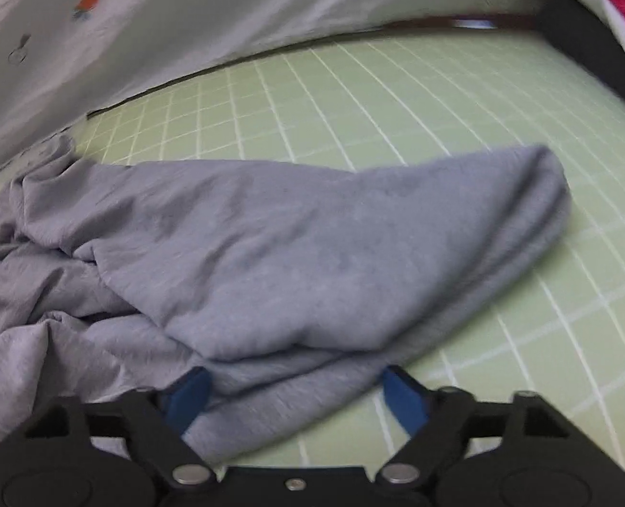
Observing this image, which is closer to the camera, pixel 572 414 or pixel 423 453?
pixel 423 453

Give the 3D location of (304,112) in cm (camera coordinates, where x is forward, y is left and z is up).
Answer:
(31.7, 0.7, 13.3)

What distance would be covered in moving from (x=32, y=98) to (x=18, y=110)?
0.113ft

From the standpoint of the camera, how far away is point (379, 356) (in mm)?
146

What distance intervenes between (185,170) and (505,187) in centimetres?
21.3

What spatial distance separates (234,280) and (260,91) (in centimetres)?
26.7

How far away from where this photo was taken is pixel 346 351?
0.143m

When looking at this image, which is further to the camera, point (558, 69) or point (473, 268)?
point (558, 69)

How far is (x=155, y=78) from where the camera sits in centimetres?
42.4

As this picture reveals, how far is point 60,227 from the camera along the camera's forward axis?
8.55 inches

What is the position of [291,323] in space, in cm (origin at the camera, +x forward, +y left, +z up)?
(14.4, 0.9, -2.9)

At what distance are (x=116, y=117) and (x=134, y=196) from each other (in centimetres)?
26.6

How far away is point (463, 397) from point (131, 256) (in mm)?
194

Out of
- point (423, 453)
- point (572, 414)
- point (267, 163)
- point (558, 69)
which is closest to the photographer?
point (423, 453)

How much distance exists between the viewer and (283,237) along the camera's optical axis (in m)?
0.190

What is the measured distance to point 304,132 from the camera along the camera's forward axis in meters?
0.295

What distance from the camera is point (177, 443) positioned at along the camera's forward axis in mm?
60

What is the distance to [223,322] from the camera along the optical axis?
0.484ft

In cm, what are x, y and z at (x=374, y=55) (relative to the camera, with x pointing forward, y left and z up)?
(39.2, -7.8, 25.0)

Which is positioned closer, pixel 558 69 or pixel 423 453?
pixel 423 453

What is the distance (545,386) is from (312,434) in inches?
4.74

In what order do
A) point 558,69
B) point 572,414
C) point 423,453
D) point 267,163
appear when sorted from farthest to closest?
point 558,69
point 267,163
point 572,414
point 423,453

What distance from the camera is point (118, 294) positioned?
0.179 m
